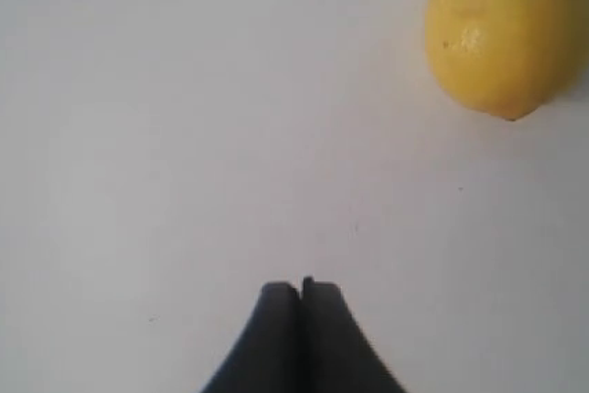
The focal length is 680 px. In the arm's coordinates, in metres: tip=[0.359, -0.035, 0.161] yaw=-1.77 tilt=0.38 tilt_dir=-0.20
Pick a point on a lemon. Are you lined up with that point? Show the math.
Lemon: at (511, 19)
Spot straight below the gripper: (293, 241)
Gap right in the picture ≈ 0.067 m
Gap up in the picture ≈ 0.076 m
Picture right, in the arm's axes = (cos(yaw), sin(yaw)) = (cos(-1.77), sin(-1.77)) = (-0.198, -0.980)
Picture up, in the arm's axes = (-sin(yaw), cos(yaw)) = (0.980, -0.198)
Move = gap right · picture right + gap up · picture up = 0.067 · (-0.198, -0.980) + 0.076 · (0.980, -0.198) = (0.061, -0.081) m
Goal = tip + move = (0.359, -0.035) + (0.061, -0.081) = (0.420, -0.116) m
Distance to move = √(0.061² + (-0.081)²) = 0.101 m
Lined up (within 0.02 m)? 0.101 ≥ 0.02, so no
